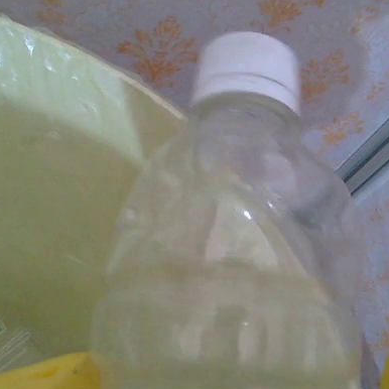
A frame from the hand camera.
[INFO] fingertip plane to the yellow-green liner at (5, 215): 11.7 cm
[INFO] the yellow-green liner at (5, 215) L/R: left
